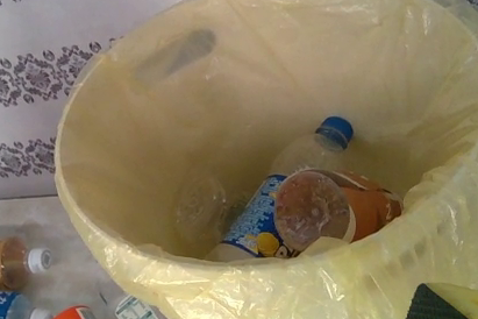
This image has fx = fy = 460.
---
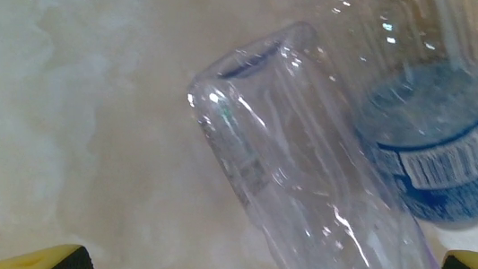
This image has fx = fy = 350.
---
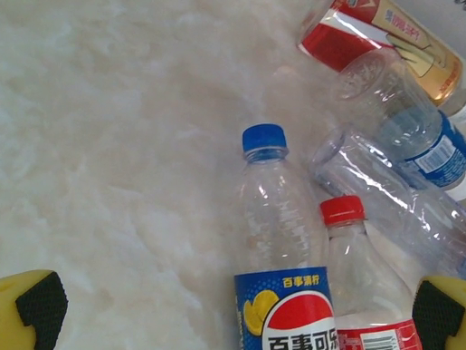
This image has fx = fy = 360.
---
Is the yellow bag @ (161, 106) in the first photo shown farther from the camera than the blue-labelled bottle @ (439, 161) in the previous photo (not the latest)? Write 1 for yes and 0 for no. 1
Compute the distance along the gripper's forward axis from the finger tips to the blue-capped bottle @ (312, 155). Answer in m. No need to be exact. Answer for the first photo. 0.31 metres.
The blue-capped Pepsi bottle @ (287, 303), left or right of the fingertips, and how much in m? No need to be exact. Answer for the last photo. Right 0.03 metres.
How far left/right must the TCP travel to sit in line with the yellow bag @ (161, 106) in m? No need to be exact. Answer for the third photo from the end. Left 0.02 metres.
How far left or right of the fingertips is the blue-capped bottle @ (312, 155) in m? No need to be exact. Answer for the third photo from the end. Right 0.12 metres.
